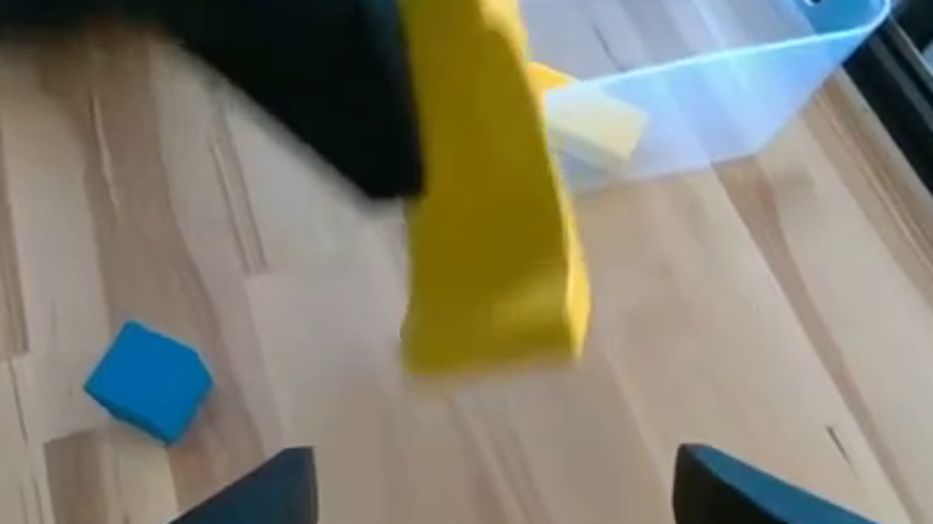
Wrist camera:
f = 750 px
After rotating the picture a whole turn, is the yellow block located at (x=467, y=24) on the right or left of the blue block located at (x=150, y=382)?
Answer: right
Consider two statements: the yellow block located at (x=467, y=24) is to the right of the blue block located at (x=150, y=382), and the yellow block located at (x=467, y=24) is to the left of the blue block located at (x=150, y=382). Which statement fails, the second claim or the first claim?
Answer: the second claim
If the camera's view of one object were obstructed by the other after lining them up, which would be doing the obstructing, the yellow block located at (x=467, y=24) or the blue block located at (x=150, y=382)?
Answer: the yellow block
